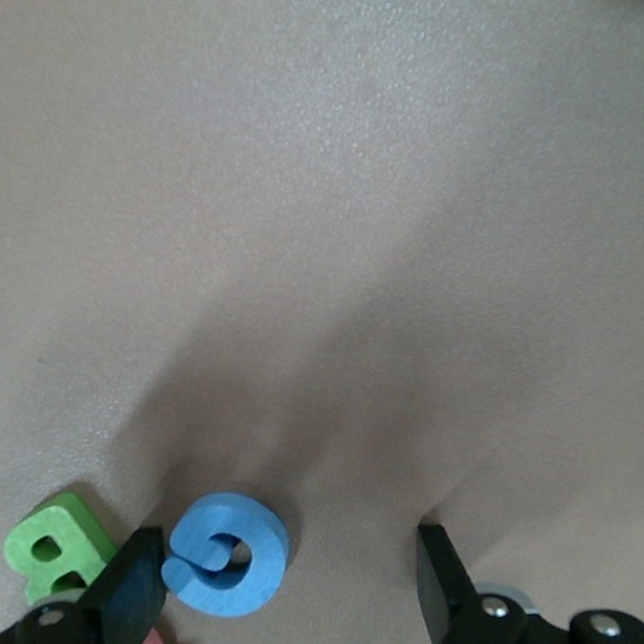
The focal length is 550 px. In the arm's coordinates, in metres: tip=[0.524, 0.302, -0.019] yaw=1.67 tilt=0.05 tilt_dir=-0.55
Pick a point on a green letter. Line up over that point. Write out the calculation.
Green letter: at (53, 546)
Going straight down, the gripper lands at: (289, 542)
Offset right in the picture ≈ -0.061 m
Offset up in the picture ≈ 0.009 m
Picture right, in the arm's axes = (cos(yaw), sin(yaw)) = (cos(1.67), sin(1.67)) = (-0.099, 0.995)
Picture up, in the arm's axes = (-sin(yaw), cos(yaw)) = (-0.995, -0.099)
Move = offset right × picture right + offset up × picture up = -0.061 × (-0.099, 0.995) + 0.009 × (-0.995, -0.099) = (-0.003, -0.062) m
Target = tip + move = (0.524, 0.302) + (-0.003, -0.062) = (0.521, 0.240) m
Length of the move = √((-0.003)² + (-0.062)²) = 0.062 m
Lined up before the move (within 0.02 m)? 0.062 ≥ 0.02, so no
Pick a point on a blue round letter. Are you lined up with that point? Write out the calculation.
Blue round letter: at (227, 555)
Going straight down, the gripper lands at: (289, 542)
Offset right in the picture ≈ -0.013 m
Offset up in the picture ≈ 0.008 m, after correcting for the viewing angle (in raw pixels, the point is below the landing spot)
Picture right, in the arm's axes = (cos(yaw), sin(yaw)) = (cos(1.67), sin(1.67)) = (-0.099, 0.995)
Picture up, in the arm's axes = (-sin(yaw), cos(yaw)) = (-0.995, -0.099)
Move = offset right × picture right + offset up × picture up = -0.013 × (-0.099, 0.995) + 0.008 × (-0.995, -0.099) = (-0.007, -0.014) m
Target = tip + move = (0.524, 0.302) + (-0.007, -0.014) = (0.517, 0.288) m
Length of the move = √((-0.007)² + (-0.014)²) = 0.016 m
Lined up (within 0.02 m)? 0.016 < 0.02, so yes
